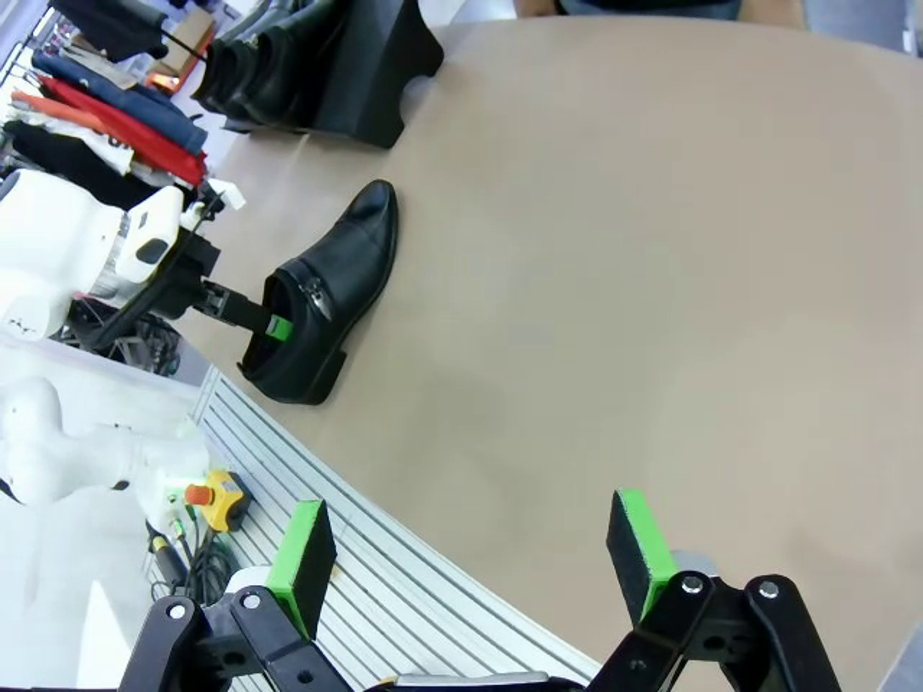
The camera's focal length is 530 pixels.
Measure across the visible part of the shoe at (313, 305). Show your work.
Actual size: about 27.3 cm
Edge pixels: (267, 395), (379, 180)
Size in the image = sqrt((379 - 267)^2 + (395 - 180)^2) = 242 px
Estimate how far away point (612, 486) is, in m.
0.380
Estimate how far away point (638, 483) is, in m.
0.369
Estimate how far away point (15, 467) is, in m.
0.575
